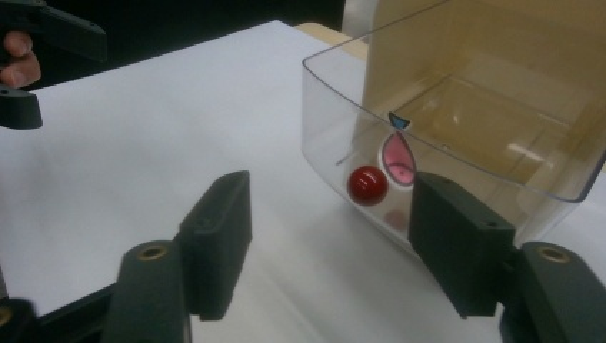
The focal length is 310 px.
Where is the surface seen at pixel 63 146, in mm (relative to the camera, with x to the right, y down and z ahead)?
(-265, -28, 342)

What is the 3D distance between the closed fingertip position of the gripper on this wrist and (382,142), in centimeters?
3.2

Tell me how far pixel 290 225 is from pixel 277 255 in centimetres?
3.2

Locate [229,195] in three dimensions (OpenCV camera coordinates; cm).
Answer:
(-1.9, 0.6, 8.2)

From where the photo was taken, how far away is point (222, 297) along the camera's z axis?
0.071 meters

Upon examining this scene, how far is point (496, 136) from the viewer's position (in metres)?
0.296

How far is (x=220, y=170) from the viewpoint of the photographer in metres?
0.324

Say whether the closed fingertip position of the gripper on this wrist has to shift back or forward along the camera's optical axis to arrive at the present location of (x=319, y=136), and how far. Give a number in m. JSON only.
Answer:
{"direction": "forward", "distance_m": 0.047}

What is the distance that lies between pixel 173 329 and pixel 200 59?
0.508 meters

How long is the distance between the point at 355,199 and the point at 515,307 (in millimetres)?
74

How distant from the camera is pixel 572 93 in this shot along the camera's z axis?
0.244m

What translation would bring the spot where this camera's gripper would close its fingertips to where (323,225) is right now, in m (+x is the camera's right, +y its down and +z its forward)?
(0.010, 0.042, 0.168)

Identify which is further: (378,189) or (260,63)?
(260,63)

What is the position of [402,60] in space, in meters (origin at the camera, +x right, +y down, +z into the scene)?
(0.071, -0.079, 0.221)

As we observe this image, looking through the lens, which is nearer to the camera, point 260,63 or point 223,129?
point 223,129

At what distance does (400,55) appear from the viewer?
0.703 feet

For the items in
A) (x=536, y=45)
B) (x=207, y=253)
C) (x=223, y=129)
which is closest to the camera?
(x=207, y=253)

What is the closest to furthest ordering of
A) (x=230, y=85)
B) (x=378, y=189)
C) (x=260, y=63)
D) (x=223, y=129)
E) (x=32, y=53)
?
(x=378, y=189), (x=32, y=53), (x=223, y=129), (x=230, y=85), (x=260, y=63)

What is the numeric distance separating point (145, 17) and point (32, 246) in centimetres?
69.6

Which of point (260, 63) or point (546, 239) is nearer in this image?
point (546, 239)

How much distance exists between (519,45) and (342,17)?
125.9 cm

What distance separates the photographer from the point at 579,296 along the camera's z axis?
0.052 meters

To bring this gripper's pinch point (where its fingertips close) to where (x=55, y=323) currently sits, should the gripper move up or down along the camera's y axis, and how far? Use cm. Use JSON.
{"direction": "down", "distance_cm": 2.2}

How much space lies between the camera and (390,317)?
22.6 cm

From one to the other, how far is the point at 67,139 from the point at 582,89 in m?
0.496

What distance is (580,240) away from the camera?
27.7cm

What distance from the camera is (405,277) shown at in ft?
0.813
